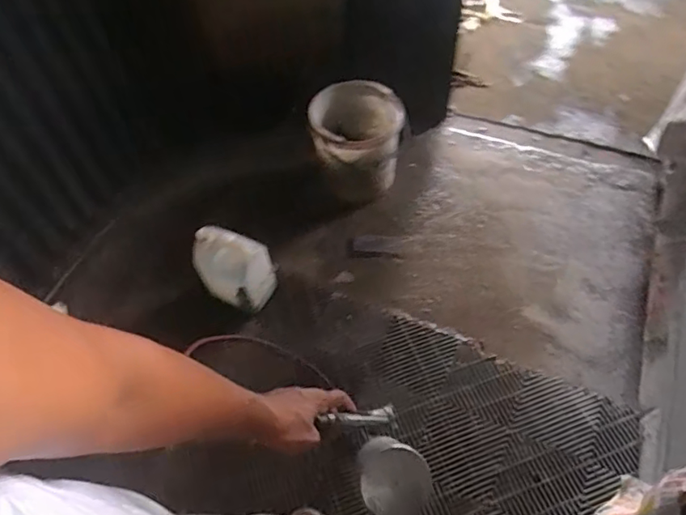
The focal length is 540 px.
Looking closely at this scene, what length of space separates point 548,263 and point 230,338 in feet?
3.343

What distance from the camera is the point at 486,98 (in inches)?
83.34

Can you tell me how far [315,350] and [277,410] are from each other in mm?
930

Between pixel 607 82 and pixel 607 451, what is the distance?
1.479 meters

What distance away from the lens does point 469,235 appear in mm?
1780

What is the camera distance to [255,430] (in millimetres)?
563

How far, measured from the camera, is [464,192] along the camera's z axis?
188.8 centimetres

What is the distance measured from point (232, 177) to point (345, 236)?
477mm

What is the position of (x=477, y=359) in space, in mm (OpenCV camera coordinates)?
(380, 286, 1520)

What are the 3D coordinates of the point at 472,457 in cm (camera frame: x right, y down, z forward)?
(33.1, 51.0, 137.4)

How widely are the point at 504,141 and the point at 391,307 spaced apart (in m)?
0.843

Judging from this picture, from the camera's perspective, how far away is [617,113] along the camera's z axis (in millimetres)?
2057

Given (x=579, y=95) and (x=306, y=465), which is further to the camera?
(x=579, y=95)

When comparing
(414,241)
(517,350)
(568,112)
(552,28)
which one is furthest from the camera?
(552,28)

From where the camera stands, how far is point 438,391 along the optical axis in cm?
147.1

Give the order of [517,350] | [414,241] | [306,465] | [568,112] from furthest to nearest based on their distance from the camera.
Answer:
[568,112], [414,241], [517,350], [306,465]

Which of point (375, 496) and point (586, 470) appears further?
point (586, 470)

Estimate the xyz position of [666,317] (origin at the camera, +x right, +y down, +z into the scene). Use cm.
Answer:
(81.1, 15.1, 135.3)

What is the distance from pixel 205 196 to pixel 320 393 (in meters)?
1.358

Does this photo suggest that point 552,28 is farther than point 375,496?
Yes

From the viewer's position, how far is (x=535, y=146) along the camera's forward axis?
199.5 centimetres

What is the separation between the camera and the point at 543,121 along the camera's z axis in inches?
81.10

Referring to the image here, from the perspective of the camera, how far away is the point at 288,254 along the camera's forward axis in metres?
1.770
